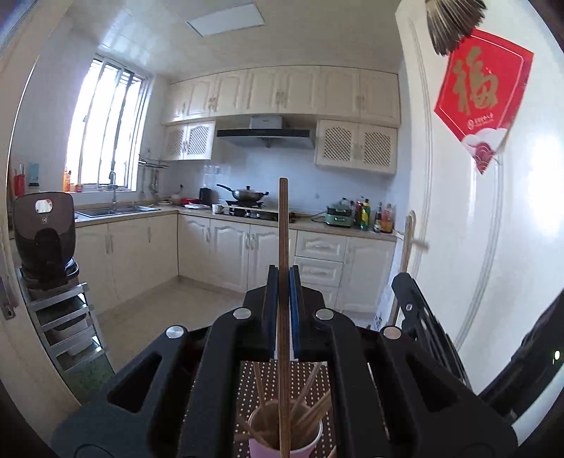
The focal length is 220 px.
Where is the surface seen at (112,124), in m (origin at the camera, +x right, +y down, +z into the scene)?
(-1.712, -0.932, 1.527)

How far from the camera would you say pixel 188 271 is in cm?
202.0

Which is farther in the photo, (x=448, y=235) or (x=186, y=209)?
(x=186, y=209)

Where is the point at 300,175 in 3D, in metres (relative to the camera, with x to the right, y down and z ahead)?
(0.170, -0.429, 2.193)

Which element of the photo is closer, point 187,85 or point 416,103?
point 416,103

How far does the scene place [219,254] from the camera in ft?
6.27

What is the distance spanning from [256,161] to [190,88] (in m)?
1.18

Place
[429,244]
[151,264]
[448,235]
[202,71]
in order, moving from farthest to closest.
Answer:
[202,71] > [151,264] > [429,244] > [448,235]

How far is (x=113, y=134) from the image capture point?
61.77 inches

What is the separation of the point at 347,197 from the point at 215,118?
1.57m

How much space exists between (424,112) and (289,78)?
1580mm

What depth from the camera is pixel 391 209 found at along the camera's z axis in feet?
5.57

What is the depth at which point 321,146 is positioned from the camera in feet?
6.14

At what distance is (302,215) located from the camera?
222.2 cm

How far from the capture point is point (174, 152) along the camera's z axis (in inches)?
86.91

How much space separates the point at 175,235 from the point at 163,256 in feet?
0.82

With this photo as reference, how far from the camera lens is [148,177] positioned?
2.10 metres
